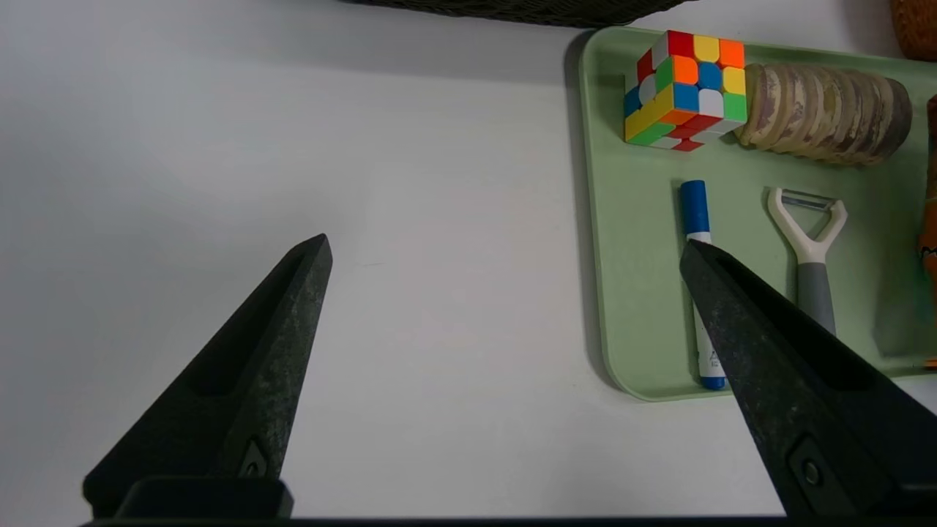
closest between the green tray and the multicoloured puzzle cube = multicoloured puzzle cube
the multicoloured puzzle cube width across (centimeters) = 7.6
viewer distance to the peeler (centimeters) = 33.9
